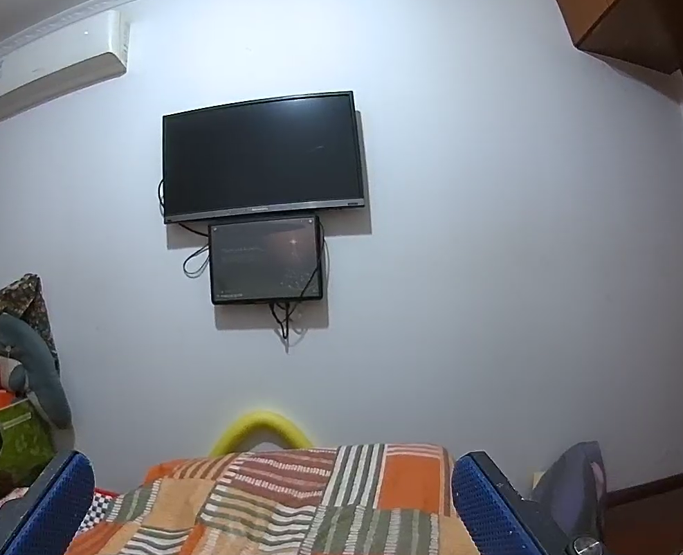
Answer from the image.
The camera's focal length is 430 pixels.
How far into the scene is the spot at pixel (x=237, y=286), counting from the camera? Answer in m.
Roughly 1.443 metres.

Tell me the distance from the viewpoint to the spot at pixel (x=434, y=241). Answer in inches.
It's roughly 59.9 inches from the lens.

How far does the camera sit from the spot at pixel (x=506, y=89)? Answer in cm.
It's roughly 154.0 centimetres from the lens.

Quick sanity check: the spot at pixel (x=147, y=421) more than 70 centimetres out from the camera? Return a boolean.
True

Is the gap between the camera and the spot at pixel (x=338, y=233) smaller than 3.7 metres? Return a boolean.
True

